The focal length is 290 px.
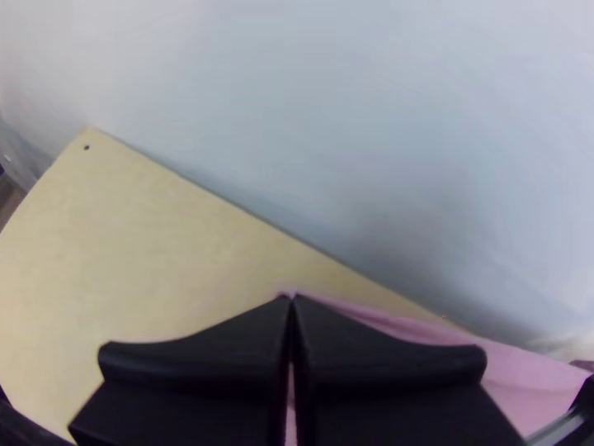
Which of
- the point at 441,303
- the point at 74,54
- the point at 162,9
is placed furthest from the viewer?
the point at 441,303

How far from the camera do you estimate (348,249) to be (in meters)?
0.298

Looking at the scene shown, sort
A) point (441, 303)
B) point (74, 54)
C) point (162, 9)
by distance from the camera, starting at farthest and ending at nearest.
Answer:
point (441, 303), point (74, 54), point (162, 9)

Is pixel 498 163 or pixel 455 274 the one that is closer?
pixel 498 163

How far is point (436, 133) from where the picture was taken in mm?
173

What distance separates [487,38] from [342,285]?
24.6cm

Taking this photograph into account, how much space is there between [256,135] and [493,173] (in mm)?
190

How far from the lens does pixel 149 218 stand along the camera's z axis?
9.45 inches

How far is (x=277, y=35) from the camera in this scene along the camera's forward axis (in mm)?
152

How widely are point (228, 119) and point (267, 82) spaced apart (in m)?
0.051

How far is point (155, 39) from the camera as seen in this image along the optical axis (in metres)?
0.167

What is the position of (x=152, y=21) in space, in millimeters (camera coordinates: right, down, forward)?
(-108, -153, 154)

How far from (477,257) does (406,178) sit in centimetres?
12.7

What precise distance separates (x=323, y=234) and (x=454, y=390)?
25.3 centimetres

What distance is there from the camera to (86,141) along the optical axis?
24.7 centimetres

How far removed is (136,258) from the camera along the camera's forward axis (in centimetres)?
22.0

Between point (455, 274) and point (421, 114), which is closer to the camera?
point (421, 114)

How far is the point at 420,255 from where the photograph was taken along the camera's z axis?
274 mm

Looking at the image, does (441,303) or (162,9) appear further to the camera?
(441,303)

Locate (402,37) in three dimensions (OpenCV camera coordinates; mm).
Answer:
(61, -107, 131)

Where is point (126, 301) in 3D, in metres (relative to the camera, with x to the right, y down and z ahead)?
(-0.142, 0.065, 0.200)

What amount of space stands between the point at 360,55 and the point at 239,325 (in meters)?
0.161

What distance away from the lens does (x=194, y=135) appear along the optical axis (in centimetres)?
23.9
